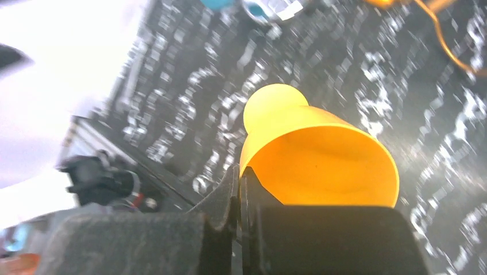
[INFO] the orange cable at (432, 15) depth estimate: 34.6 cm
